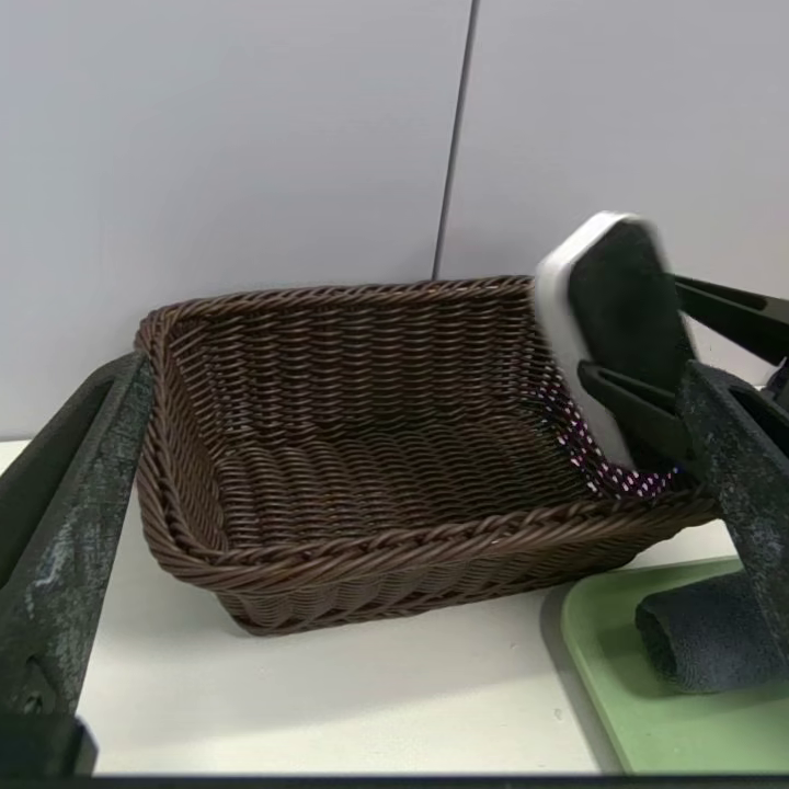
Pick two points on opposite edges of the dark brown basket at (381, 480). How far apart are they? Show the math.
Physical size ≈ 18.8 cm
Opposite edges: (395, 286), (442, 605)
Size in the image = √((442 − 395)² + (605 − 286)²) = 322 px
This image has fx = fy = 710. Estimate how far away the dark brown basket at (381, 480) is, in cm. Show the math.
Depth = focal length × physical size / size in the image = 710 × 18.8 / 322 = 41.5 cm
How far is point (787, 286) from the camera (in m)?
0.509
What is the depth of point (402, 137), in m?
0.386
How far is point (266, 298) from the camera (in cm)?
41.9
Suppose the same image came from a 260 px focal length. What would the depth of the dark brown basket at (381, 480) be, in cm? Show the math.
Depth = focal length × physical size / size in the image = 260 × 18.8 / 322 = 15.2 cm
